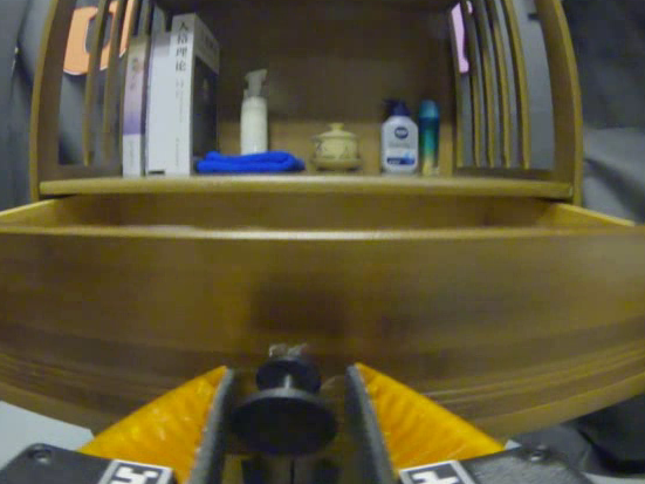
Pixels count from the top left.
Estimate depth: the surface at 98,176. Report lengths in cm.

41.9 cm

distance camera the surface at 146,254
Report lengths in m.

0.137 m

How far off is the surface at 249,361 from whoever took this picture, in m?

0.152 m

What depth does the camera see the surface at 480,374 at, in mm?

161 mm

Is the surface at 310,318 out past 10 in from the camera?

no

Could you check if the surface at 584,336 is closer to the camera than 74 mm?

no

